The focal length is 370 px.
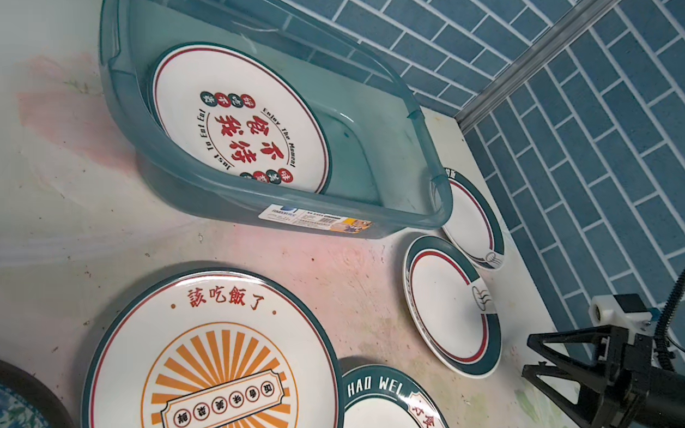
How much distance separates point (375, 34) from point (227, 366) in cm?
52.7

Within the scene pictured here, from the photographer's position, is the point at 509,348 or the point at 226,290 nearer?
the point at 226,290

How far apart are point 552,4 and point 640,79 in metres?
0.19

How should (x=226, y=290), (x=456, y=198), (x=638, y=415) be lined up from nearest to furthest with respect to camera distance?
(x=226, y=290), (x=638, y=415), (x=456, y=198)

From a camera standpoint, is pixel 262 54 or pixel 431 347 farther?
pixel 262 54

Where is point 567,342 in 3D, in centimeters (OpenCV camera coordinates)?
(23.2, 12.6, 37.6)

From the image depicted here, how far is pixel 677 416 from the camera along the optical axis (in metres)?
0.32

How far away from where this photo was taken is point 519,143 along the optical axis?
799 millimetres

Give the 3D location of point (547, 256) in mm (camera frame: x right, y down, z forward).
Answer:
(410, 84, 742)

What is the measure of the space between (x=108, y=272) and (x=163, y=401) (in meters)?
0.10

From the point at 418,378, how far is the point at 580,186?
0.53 m

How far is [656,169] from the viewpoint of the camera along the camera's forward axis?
2.068 feet

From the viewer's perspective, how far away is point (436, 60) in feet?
2.34

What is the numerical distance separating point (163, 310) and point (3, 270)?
0.320 ft

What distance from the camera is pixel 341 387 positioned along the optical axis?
0.30 meters

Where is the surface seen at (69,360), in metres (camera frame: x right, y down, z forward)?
(-0.175, 0.088, 0.221)

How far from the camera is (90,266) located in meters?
0.25

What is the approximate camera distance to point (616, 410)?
1.114ft

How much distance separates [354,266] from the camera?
16.42 inches

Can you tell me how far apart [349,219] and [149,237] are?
0.561 ft

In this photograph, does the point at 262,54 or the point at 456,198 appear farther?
the point at 456,198

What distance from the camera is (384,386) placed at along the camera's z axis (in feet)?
1.14

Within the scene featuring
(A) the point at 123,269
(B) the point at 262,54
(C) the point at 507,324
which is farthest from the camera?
(C) the point at 507,324
